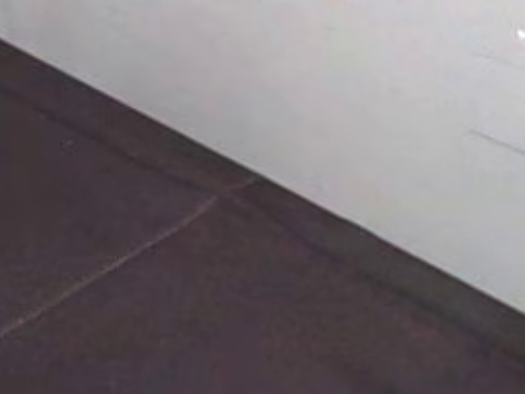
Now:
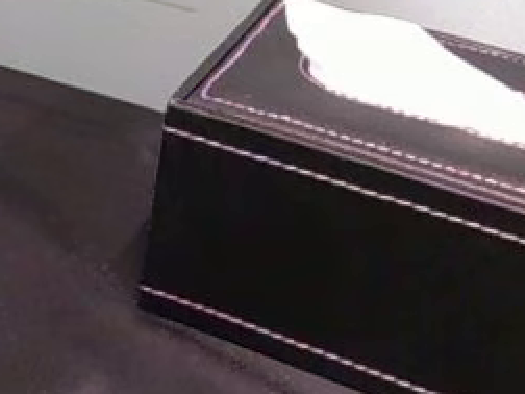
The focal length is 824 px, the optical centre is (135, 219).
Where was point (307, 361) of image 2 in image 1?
out of view
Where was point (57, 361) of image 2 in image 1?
out of view
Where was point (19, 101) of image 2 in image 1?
[450, 318]
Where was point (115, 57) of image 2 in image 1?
[506, 220]
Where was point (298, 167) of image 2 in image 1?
out of view
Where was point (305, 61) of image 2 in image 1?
out of view
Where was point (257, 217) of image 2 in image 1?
out of view
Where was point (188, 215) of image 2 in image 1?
out of view
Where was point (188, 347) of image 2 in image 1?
out of view
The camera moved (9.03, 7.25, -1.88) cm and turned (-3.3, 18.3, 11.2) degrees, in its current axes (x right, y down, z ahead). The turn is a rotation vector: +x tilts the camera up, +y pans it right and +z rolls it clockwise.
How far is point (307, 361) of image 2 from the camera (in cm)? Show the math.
Same point in image 1: out of view, so can't triangulate
Estimated depth ≈ 31.2 cm
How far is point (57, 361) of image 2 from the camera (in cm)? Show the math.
Same point in image 1: out of view, so can't triangulate
Estimated depth ≈ 30.6 cm
